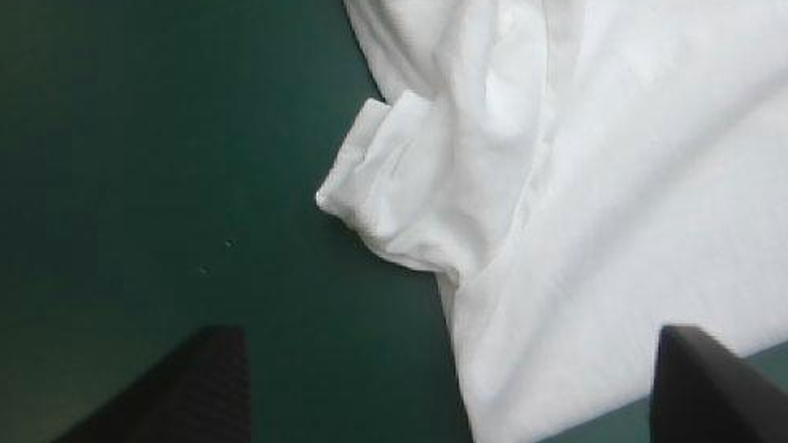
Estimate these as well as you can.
The white T-shirt at (x=667, y=53) lies roughly 0.23 metres from the fingertips.
